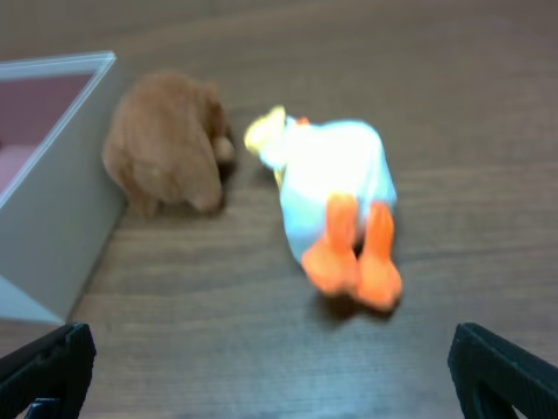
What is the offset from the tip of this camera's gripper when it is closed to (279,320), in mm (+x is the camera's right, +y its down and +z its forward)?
(4, 34, 139)

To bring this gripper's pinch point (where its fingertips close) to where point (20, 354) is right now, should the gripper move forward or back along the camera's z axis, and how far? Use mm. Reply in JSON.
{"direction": "back", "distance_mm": 22}

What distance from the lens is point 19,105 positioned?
352mm

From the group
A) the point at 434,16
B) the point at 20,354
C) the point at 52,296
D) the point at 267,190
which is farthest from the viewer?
the point at 434,16

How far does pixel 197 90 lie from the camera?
28.5cm

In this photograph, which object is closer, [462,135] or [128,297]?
[128,297]

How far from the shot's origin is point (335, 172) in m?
0.216

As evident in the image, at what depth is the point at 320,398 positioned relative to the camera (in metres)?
0.203

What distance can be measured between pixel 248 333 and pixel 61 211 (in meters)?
0.146

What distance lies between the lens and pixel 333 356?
0.708ft

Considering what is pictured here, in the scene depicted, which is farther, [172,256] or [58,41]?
[58,41]

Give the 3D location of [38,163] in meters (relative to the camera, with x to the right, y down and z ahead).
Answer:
(-0.146, -0.028, 0.223)

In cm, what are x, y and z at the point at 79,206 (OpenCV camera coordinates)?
(-14.1, -0.2, 26.1)

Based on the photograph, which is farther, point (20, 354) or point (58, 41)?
point (58, 41)

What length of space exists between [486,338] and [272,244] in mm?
196

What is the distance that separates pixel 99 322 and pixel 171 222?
8.9cm

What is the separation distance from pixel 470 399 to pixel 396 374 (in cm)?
12.9

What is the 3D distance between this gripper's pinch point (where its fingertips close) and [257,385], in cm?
13.3

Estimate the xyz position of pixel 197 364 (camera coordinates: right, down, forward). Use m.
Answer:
(-0.049, 0.092, 0.223)

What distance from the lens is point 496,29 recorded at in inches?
16.43

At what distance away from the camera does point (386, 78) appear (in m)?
0.386

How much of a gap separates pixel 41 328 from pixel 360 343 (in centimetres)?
21.4

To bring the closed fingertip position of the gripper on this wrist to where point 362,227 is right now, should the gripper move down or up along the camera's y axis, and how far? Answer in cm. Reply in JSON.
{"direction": "up", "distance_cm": 2.4}

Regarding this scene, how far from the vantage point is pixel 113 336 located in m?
0.241

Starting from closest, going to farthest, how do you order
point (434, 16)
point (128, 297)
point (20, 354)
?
point (20, 354)
point (128, 297)
point (434, 16)

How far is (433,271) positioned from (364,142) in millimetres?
94

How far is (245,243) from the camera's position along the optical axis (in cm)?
27.6
